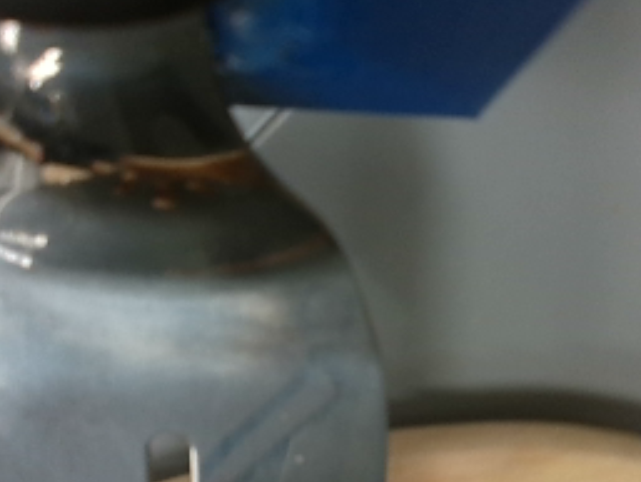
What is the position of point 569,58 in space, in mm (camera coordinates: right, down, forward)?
(39, -28, 119)

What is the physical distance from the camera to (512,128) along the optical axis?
4.80 inches

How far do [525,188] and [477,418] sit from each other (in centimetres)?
4.3

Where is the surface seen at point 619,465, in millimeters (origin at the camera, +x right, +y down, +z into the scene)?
(48, 36, 123)

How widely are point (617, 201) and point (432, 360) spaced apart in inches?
1.62

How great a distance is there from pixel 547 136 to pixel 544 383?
4.5 cm

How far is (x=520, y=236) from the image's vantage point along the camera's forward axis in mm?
128

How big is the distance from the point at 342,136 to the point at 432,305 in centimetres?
3.4

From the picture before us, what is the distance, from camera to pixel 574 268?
0.130 m

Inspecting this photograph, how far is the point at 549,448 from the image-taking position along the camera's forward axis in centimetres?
12.2

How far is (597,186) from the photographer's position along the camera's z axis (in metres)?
0.126

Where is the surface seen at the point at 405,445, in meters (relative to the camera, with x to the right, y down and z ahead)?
(0.014, 0.033, 0.122)

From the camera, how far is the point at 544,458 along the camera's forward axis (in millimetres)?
121

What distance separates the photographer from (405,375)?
135 mm

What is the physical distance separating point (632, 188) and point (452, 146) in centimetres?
3.2

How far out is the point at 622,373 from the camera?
13.8 centimetres

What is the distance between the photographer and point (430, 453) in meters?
0.120
